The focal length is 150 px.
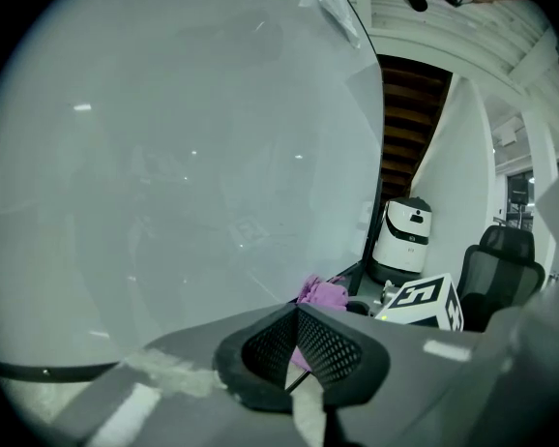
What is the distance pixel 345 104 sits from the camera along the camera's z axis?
0.796 ft

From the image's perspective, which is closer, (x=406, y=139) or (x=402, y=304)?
(x=402, y=304)

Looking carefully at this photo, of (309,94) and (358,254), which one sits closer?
(309,94)

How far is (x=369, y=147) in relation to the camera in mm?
360

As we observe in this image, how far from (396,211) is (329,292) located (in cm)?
174.3

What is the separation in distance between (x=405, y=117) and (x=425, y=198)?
1117 millimetres

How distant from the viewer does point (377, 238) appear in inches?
62.15

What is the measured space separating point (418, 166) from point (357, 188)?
7.683ft

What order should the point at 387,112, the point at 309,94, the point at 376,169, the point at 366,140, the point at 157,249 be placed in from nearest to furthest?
the point at 157,249 → the point at 309,94 → the point at 366,140 → the point at 376,169 → the point at 387,112

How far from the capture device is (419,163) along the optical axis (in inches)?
59.67

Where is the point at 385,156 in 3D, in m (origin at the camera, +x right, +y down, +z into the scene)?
(1.620, -1.074, 1.846)

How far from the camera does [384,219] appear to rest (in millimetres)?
1539

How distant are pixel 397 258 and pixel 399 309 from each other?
5.630 ft

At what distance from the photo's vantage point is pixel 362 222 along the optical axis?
42.8 centimetres

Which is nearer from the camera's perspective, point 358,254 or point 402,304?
point 402,304

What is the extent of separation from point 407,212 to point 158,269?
6.336 ft

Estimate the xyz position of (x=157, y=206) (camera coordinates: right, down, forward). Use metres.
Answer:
(-0.097, -0.014, 0.100)

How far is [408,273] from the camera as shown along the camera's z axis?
4.092 feet

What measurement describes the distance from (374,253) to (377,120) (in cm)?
160.7

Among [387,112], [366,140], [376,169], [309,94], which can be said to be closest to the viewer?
[309,94]

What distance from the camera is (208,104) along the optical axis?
0.343 ft

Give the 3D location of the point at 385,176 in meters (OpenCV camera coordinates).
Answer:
(1.767, -0.818, 2.066)

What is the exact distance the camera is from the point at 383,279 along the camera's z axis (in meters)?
1.364
